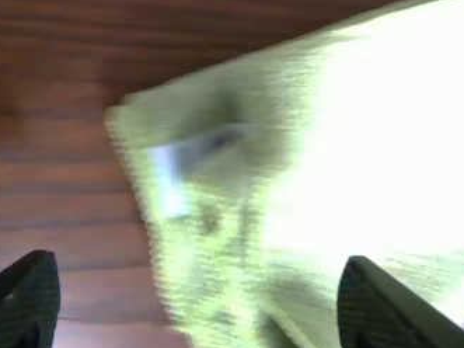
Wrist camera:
- The cloth at 370,163: still ahead of the fingertips after they advance 10 centimetres in the direction they face?
[A] No
[B] Yes
- A
- lateral offset of the cloth at 370,163 from the gripper fingers?
[A] left: 6.1 centimetres
[B] right: 6.1 centimetres
- B
